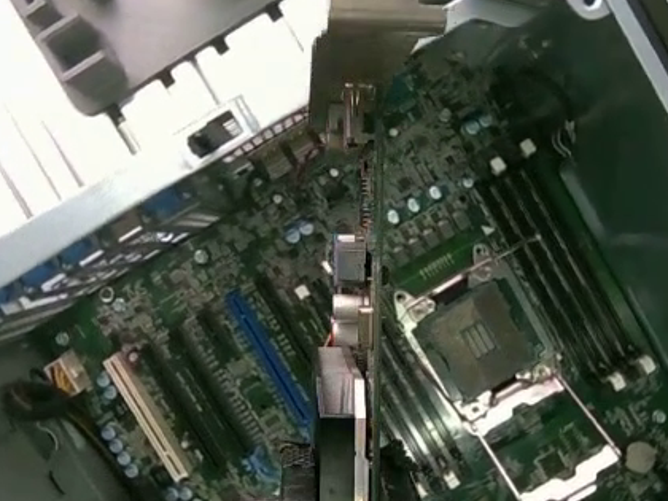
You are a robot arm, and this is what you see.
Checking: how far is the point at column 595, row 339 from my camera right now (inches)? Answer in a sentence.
In this image, the depth of the point at column 595, row 339 is roughly 15.1 in.

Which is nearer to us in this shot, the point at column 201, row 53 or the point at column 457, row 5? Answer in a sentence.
Of the point at column 201, row 53 and the point at column 457, row 5, the lower depth value goes to the point at column 457, row 5.

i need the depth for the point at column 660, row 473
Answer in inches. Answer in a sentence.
Relative to the camera, the point at column 660, row 473 sits at a depth of 15.2 in.

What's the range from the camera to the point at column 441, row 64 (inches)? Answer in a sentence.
The point at column 441, row 64 sits 13.9 in from the camera.

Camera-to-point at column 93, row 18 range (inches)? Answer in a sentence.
The camera's distance to the point at column 93, row 18 comes out to 15.3 in.

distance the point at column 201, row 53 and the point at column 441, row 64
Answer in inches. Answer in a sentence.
The 3D distance between the point at column 201, row 53 and the point at column 441, row 64 comes to 6.0 in.

